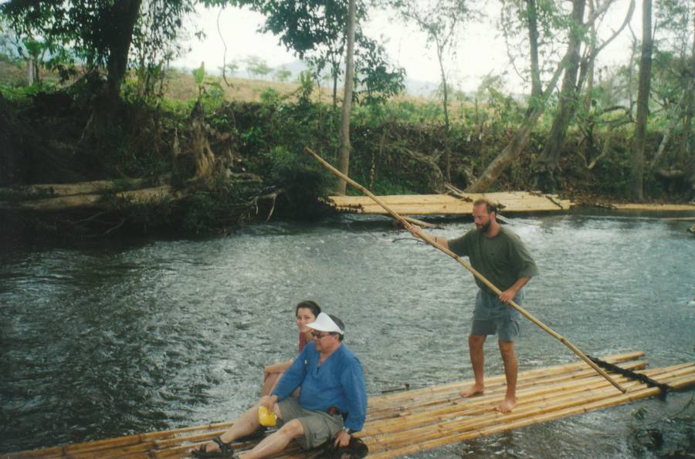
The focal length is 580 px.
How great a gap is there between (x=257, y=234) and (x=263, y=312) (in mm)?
4917

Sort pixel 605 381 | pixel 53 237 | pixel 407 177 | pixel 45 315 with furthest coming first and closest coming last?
pixel 407 177 > pixel 53 237 > pixel 45 315 > pixel 605 381

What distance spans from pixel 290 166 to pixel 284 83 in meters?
17.4

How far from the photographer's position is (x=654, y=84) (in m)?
26.9

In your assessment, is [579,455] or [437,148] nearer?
[579,455]

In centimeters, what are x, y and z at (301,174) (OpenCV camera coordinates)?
(-102, -122, 1297)

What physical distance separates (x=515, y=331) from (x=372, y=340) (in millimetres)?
2129

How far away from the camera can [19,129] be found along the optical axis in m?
10.6

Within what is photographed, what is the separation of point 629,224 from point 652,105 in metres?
22.3

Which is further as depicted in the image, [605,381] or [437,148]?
[437,148]

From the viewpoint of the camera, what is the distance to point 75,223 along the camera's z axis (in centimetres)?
1050

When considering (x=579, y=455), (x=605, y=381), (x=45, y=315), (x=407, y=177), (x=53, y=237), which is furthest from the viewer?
(x=407, y=177)

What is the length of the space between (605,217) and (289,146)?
30.0ft

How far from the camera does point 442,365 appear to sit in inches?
231

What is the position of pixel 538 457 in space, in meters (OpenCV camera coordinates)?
(1.30, 1.56, 3.99)

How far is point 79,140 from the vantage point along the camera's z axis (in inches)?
500

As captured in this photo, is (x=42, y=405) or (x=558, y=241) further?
(x=558, y=241)

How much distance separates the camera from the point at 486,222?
4.73 metres

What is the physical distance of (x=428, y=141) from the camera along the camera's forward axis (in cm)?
1938

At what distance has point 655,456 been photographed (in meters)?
4.11

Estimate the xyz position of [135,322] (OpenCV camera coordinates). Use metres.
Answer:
(-2.40, 1.05, 6.62)

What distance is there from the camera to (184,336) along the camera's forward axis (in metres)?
6.29

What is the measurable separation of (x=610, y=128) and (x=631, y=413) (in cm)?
1945
